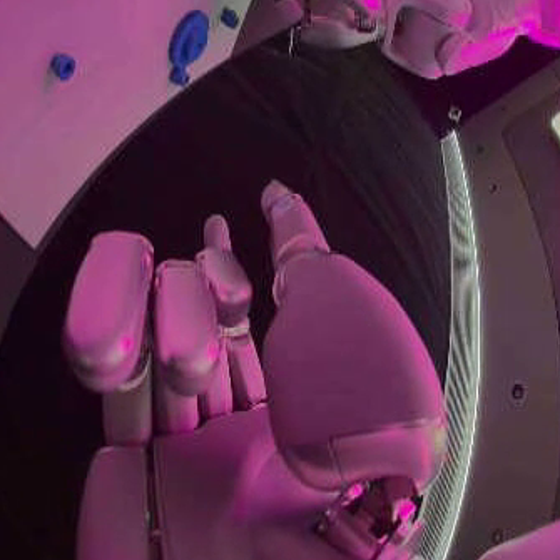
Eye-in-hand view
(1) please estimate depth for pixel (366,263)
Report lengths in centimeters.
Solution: 89.3 cm
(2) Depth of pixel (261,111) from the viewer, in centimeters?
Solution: 77.3 cm
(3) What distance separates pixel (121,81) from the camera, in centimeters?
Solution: 15.1 cm
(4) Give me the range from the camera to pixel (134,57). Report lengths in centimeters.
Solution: 14.7 cm
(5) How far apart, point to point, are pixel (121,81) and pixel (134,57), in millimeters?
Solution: 22 mm
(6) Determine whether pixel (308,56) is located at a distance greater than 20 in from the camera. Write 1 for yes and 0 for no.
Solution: 1
